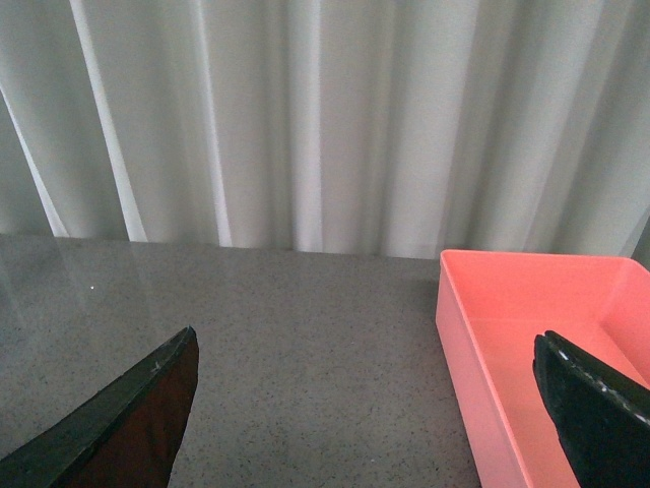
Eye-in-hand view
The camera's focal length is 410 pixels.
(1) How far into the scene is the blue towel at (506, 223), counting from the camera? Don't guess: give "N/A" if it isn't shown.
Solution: N/A
